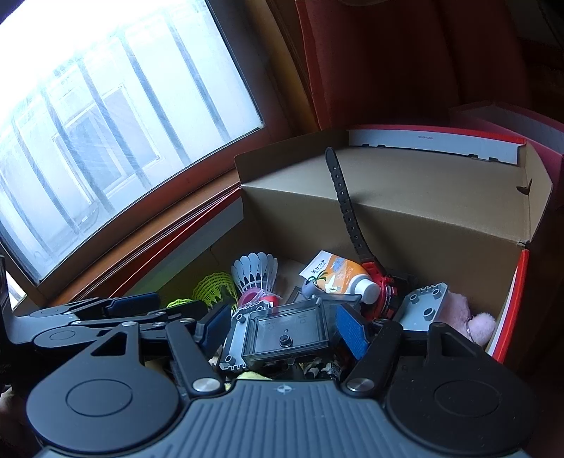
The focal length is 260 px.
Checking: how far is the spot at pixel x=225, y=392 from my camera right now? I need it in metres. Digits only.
0.054
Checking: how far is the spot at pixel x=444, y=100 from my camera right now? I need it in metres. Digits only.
0.418
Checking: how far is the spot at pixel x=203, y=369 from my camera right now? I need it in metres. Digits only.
0.062
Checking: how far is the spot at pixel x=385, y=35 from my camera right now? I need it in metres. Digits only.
0.378
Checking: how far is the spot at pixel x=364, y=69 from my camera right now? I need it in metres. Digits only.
0.395
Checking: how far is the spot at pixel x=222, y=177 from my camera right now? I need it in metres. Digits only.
0.495
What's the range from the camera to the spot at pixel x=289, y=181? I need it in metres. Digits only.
0.308
